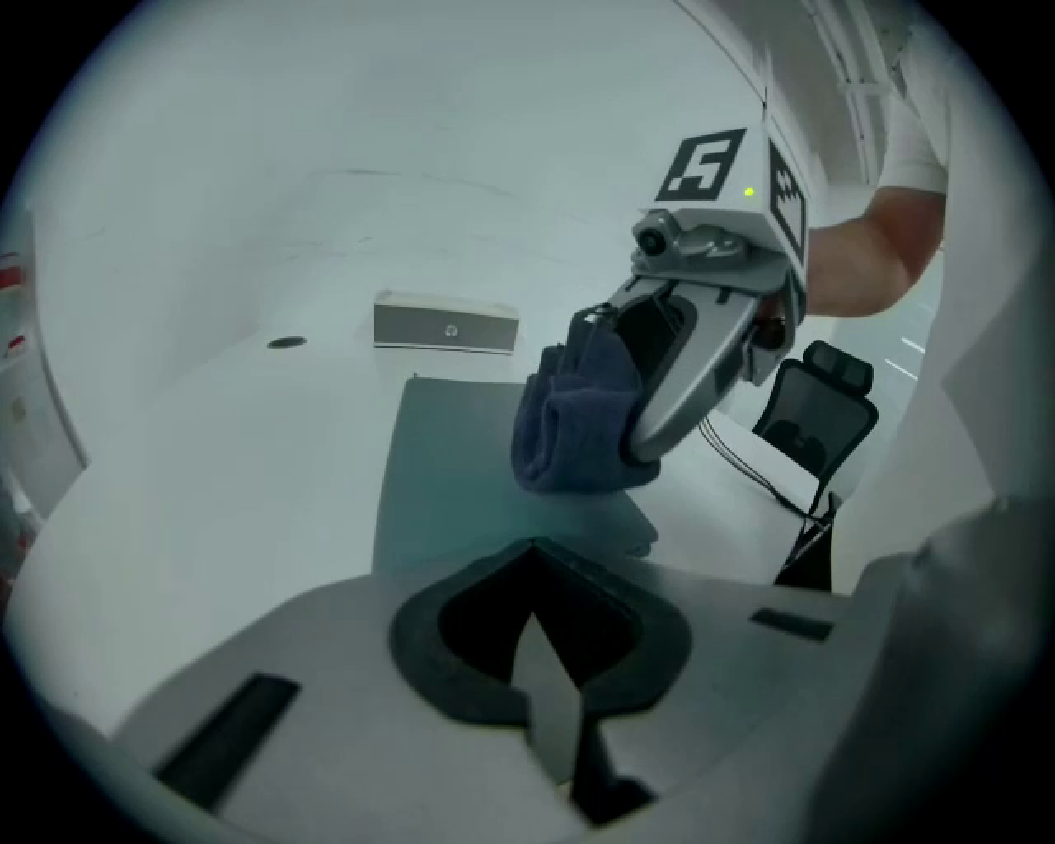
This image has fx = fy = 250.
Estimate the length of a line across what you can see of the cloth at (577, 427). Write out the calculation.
Real size ≈ 7.9 cm
Endpoints: (561, 344), (590, 493)
Size in the image = √((590 - 561)² + (493 - 344)²) = 152 px
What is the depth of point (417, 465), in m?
0.147
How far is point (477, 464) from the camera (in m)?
0.155
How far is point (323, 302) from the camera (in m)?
0.383
